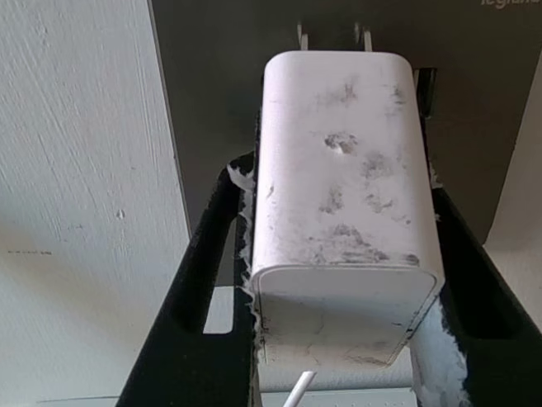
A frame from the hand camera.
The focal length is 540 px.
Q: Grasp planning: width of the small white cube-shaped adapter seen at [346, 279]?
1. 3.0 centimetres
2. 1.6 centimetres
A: 1
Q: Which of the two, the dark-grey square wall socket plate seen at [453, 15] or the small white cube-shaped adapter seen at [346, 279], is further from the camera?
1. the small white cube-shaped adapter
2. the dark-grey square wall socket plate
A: 2
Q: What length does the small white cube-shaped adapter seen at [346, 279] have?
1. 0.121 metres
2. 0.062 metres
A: 2
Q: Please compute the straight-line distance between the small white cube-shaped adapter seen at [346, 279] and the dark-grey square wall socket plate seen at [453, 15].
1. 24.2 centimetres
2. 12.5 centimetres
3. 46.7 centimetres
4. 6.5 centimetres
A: 4
